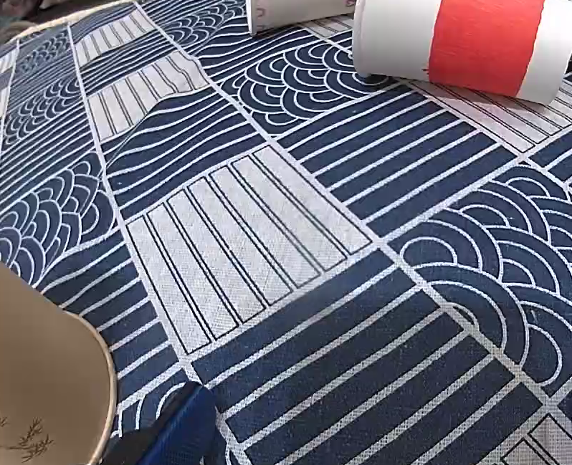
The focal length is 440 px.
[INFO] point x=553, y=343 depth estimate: 11 cm
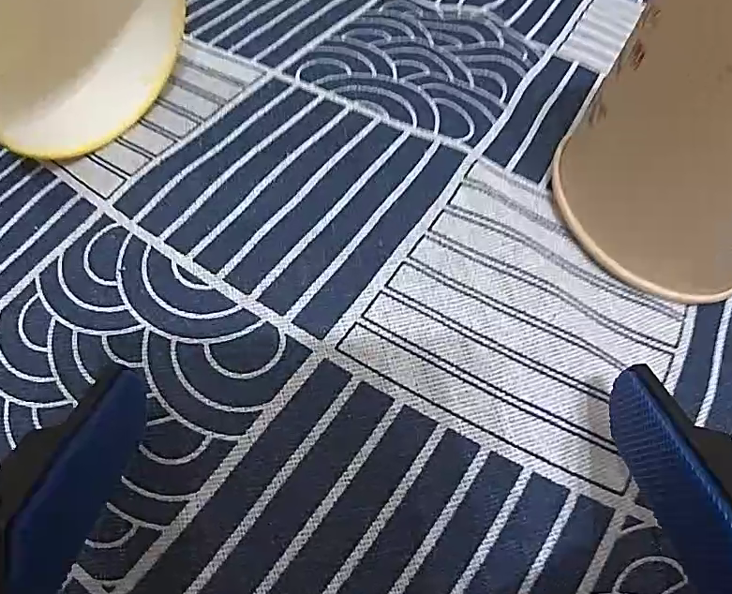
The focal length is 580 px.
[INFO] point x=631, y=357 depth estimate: 13 cm
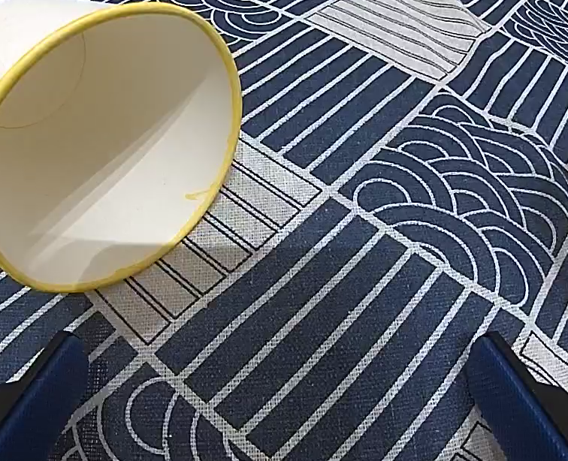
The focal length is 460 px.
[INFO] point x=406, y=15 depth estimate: 21 cm
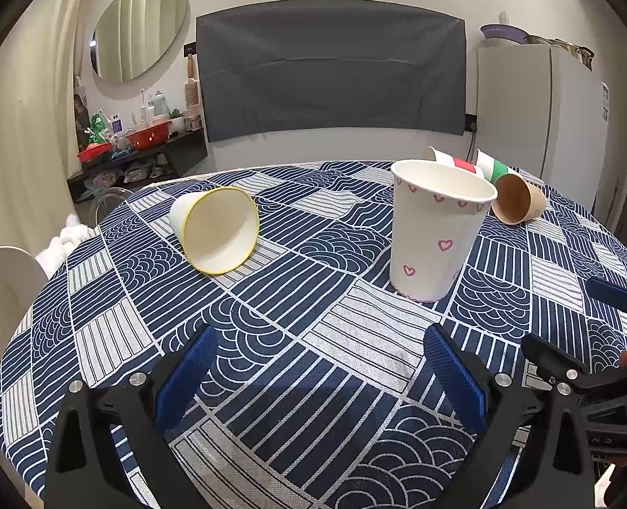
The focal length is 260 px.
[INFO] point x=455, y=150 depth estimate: 100 cm
